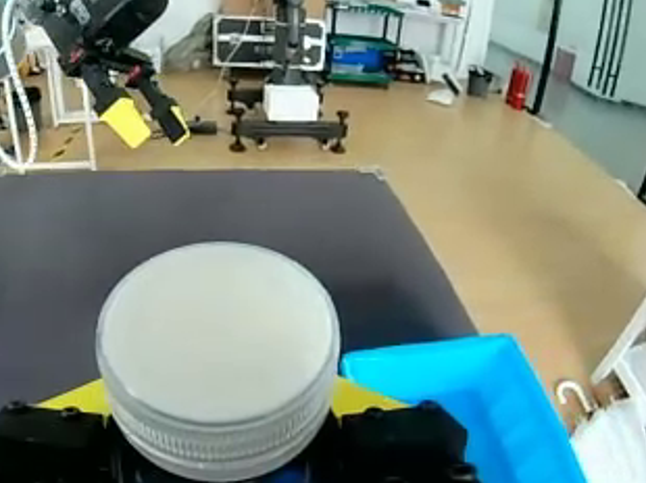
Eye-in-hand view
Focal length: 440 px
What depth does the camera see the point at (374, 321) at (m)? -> ~0.479 metres
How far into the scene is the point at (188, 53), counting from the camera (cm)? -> ~358.7 centimetres
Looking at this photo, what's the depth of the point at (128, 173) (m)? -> ~0.647 metres
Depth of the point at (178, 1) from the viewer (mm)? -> ~3462 millimetres
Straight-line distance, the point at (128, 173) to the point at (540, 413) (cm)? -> ~64.6 centimetres
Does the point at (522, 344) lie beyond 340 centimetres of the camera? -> no
